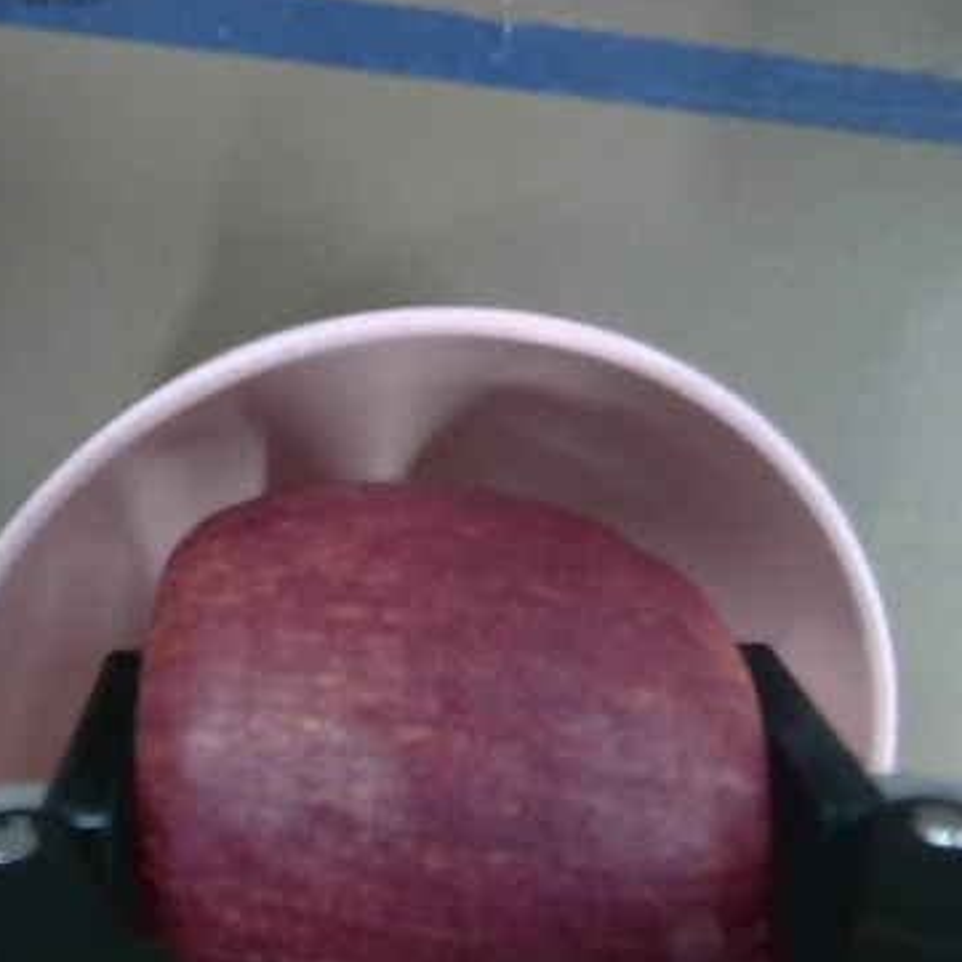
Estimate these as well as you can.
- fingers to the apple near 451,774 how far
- 3.7 cm
